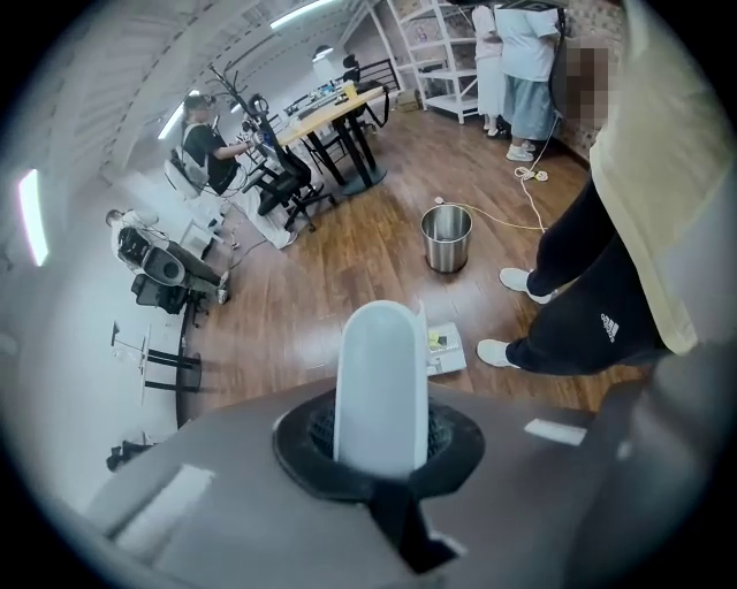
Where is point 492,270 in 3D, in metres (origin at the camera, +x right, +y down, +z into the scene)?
(0.660, -0.096, 0.843)

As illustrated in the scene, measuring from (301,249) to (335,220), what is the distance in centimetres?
40.5

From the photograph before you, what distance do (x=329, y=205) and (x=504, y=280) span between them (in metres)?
1.59

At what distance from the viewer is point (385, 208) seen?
1305mm

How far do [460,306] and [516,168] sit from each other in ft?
4.34

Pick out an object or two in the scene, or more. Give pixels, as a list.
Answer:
- steel trash can (446, 237)

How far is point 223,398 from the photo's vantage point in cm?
119.2

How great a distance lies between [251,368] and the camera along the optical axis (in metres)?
1.19

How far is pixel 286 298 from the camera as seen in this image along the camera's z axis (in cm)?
132.0

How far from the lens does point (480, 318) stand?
783 millimetres

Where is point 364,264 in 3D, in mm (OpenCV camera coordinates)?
(-49, -165, 1164)

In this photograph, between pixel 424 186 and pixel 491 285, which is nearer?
pixel 491 285

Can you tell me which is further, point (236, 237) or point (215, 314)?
point (236, 237)

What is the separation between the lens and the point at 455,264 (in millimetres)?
850

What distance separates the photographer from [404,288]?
39.08 inches

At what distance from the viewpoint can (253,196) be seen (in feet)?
3.99

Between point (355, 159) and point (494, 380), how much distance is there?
5.785 ft
